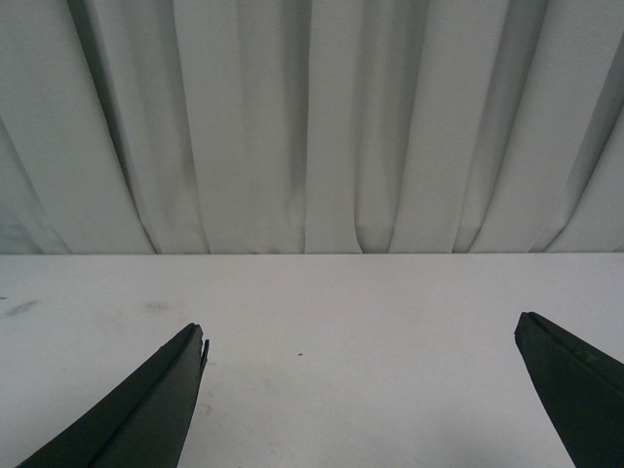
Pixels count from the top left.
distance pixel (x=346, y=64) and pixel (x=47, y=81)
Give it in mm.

332 mm

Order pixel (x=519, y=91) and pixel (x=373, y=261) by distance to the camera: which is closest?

pixel (x=519, y=91)

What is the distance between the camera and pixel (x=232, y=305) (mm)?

500 mm

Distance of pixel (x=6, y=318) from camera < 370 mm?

nope

